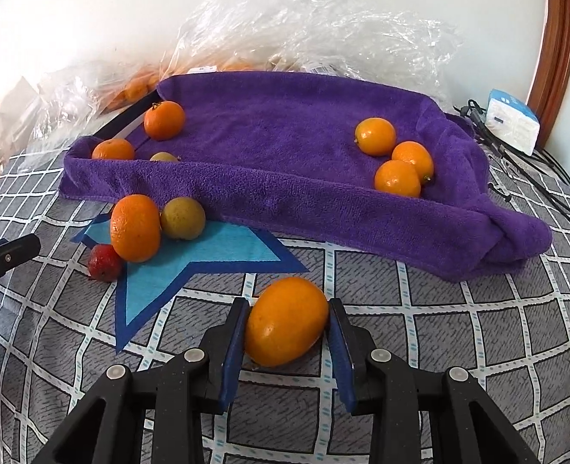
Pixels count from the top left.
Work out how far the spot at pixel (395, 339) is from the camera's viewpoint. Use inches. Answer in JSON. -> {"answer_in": 4.5}
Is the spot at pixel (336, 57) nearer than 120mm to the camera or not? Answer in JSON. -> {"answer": false}
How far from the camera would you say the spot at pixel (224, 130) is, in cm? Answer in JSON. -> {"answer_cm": 23.3}
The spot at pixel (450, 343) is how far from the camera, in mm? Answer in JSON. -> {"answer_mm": 108}
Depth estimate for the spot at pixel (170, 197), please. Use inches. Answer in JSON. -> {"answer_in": 6.3}
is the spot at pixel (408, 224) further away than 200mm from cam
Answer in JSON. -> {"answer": false}
